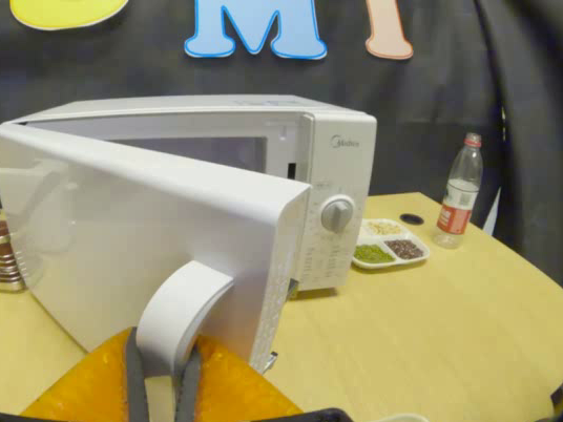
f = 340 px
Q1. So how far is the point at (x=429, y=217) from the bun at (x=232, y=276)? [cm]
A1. can't see any bun

